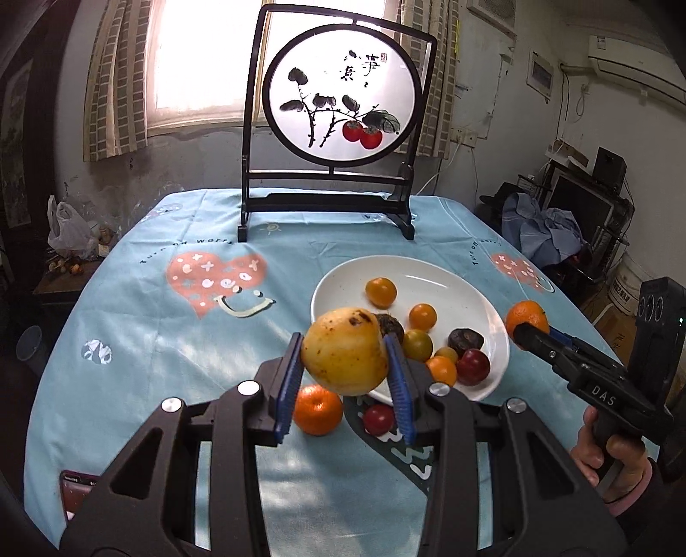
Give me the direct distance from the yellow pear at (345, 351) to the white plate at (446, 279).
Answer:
About 0.338 meters.
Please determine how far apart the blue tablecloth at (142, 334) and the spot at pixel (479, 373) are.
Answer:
About 0.387 meters.
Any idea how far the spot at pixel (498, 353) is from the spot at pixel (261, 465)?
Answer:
About 0.291 meters.
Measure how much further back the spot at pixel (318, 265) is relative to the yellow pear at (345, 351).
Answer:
About 0.319 meters.
